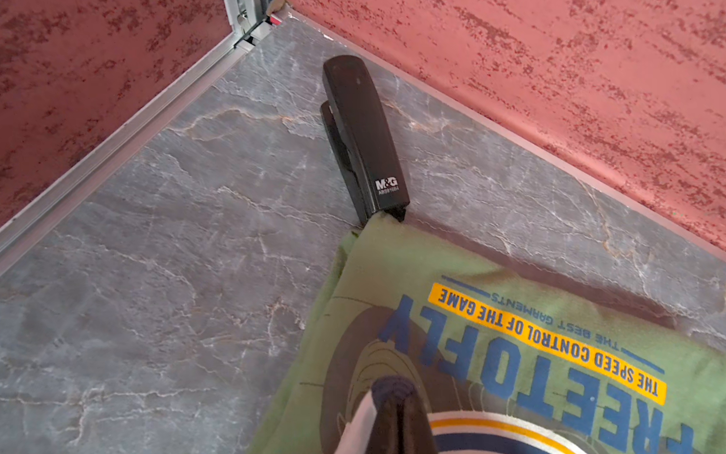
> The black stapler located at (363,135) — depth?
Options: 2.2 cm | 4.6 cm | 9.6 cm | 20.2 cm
20.2 cm
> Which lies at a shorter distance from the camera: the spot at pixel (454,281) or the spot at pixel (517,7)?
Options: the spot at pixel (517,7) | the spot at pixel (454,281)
the spot at pixel (454,281)
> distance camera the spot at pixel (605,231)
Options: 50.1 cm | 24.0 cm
24.0 cm
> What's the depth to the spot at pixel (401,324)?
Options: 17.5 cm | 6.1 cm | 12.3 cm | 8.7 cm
17.5 cm
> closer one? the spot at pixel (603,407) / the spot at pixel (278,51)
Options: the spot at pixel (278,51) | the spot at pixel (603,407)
the spot at pixel (603,407)
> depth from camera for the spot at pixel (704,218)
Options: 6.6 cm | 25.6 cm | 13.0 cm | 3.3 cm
25.6 cm
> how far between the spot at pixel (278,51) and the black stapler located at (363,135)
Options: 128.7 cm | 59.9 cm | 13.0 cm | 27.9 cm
13.0 cm
